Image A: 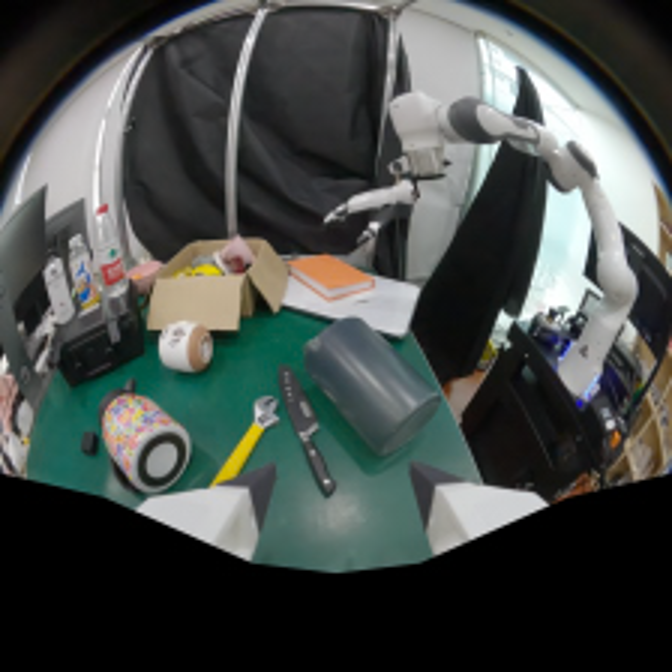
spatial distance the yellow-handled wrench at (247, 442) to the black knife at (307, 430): 0.094 m
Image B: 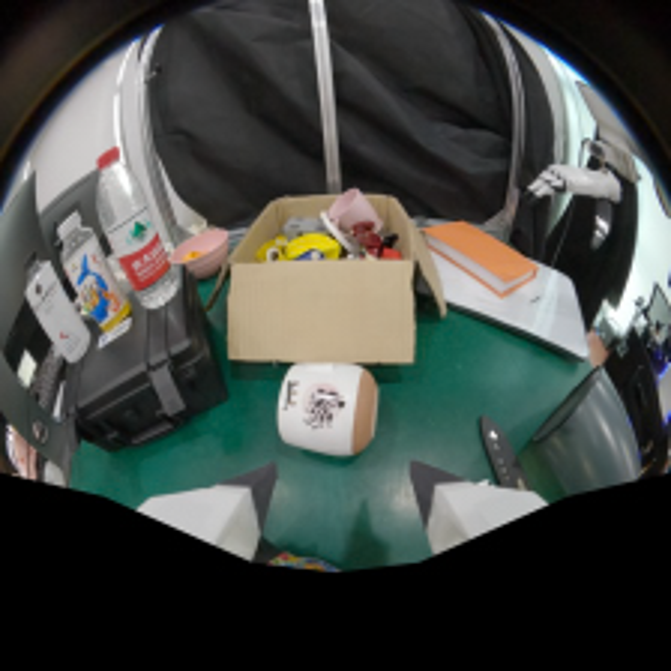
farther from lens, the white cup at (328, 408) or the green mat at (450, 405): The green mat
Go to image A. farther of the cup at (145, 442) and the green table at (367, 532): The green table
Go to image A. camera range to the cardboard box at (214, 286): 0.518 m
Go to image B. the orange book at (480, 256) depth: 0.442 m
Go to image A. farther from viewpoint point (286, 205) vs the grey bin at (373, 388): Point (286, 205)
